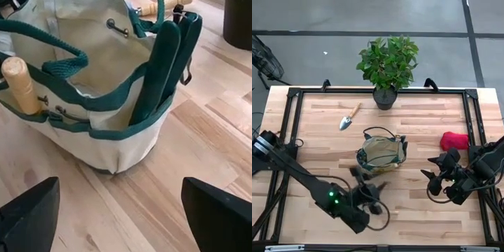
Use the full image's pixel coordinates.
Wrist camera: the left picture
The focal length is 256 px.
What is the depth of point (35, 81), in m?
0.209
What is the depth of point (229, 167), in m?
0.295
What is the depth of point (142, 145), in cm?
25.7
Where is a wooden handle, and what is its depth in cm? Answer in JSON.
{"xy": [21, 83], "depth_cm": 19.0}
